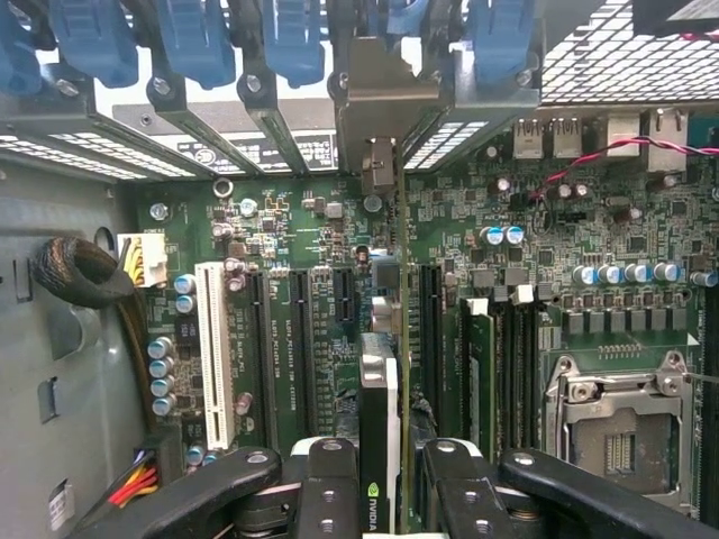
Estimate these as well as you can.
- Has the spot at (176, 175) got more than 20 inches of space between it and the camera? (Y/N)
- N.
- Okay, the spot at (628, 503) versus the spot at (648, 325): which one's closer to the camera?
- The spot at (628, 503).
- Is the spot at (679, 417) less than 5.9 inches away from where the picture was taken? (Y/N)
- N.
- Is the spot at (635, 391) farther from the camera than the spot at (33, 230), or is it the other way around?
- The spot at (635, 391).
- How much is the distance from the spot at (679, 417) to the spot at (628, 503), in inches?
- Around 7.1 inches.
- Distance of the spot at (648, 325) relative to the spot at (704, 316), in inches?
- Around 1.3 inches.
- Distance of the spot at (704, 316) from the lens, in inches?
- Around 8.6 inches.
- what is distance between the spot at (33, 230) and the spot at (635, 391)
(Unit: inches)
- Around 10.5 inches.
